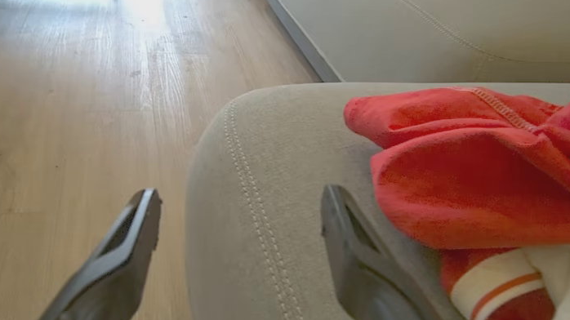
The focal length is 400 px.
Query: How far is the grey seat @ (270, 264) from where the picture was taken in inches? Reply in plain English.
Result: The depth is 10.1 inches.
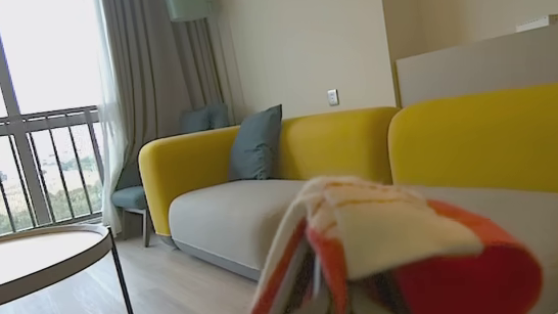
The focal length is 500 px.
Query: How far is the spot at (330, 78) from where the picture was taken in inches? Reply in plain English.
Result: The depth is 106.6 inches.
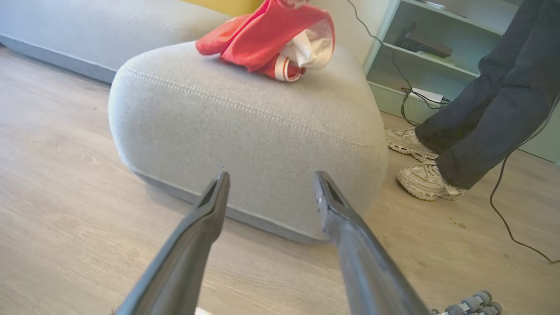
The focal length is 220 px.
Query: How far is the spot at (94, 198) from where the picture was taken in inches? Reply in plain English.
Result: The depth is 20.5 inches.
